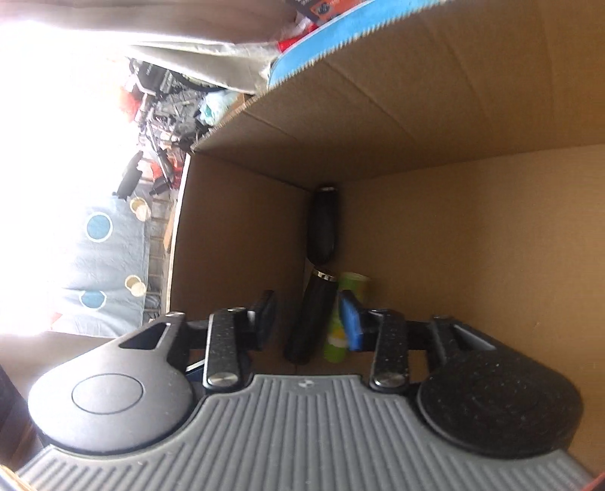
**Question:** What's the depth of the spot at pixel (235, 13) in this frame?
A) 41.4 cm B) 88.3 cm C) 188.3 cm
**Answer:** B)

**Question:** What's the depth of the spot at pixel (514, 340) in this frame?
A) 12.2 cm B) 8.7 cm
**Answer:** A)

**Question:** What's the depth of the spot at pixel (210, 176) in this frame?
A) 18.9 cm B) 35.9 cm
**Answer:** A)

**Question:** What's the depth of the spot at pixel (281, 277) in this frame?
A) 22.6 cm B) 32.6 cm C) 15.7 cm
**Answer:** A)

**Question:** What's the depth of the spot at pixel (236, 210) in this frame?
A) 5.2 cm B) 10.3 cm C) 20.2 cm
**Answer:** C)

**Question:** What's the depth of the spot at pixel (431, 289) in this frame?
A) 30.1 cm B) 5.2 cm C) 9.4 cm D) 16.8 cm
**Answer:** D)

